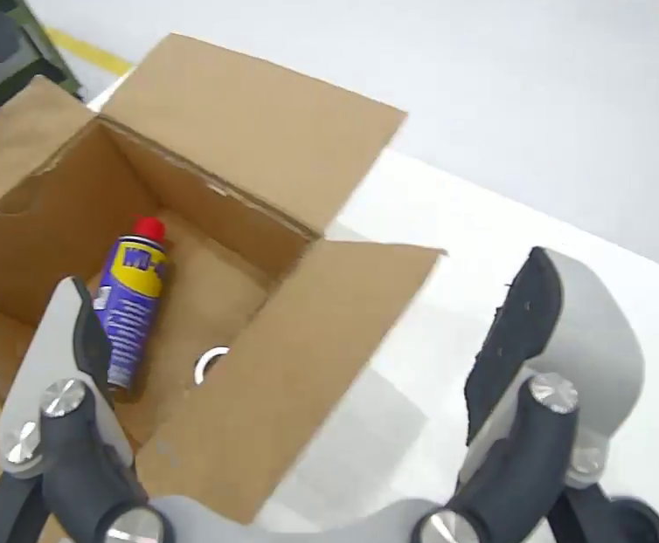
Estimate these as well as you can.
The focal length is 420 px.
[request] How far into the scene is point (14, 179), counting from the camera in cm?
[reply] About 38.7 centimeters
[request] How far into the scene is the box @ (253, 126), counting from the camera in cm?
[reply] About 35.1 centimeters
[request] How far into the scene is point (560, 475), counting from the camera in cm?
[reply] About 7.0 centimeters
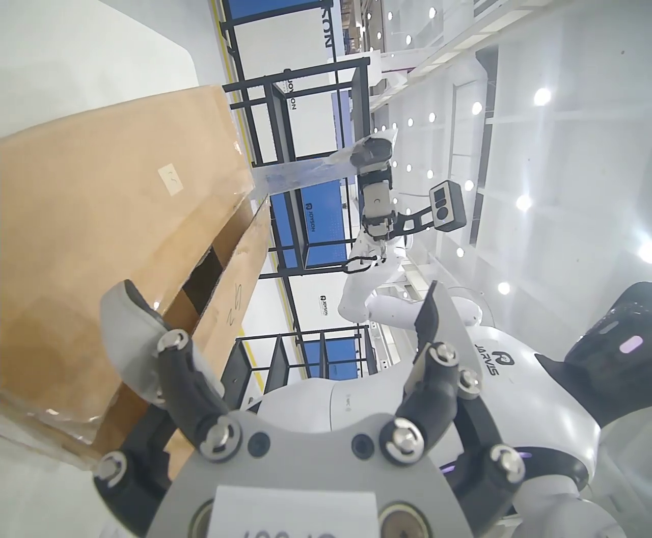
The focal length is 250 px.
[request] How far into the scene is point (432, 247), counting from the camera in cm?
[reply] About 550.1 centimeters
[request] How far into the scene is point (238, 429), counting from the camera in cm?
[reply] About 5.7 centimeters
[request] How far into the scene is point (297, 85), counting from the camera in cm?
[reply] About 246.4 centimeters
